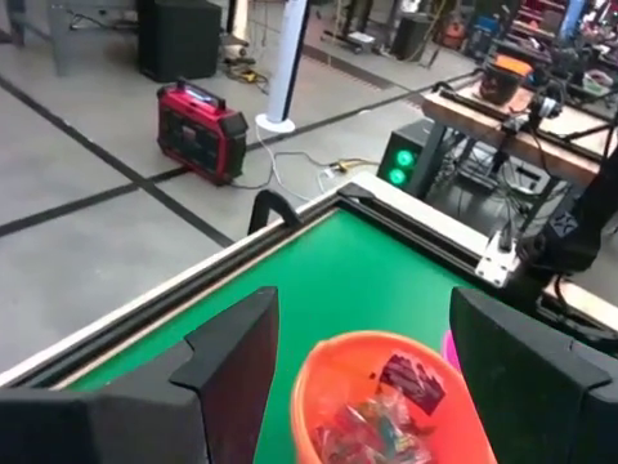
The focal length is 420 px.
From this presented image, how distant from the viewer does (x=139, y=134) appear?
266.5cm

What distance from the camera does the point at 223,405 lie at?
0.222 feet

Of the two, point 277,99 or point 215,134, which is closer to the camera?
point 215,134

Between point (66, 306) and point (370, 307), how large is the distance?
53.65 inches

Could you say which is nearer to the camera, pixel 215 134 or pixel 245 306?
pixel 245 306

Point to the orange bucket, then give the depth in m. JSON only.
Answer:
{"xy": [388, 400], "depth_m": 0.387}

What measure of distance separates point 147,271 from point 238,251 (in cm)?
128.9

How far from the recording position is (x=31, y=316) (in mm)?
1493

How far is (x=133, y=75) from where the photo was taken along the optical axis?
3.391 m

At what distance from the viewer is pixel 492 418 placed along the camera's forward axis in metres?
0.084

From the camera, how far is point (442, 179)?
2572 mm

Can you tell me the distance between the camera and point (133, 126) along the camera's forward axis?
2.724 m

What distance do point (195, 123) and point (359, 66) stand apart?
3.418 m

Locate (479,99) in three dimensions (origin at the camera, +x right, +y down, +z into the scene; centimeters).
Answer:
(74.9, -57.9, 178.7)

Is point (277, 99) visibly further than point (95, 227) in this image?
Yes

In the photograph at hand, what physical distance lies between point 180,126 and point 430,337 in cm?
209.8

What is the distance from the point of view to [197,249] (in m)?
1.946

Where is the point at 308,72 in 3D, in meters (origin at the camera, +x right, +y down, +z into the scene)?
(-0.001, -1.717, 4.521)
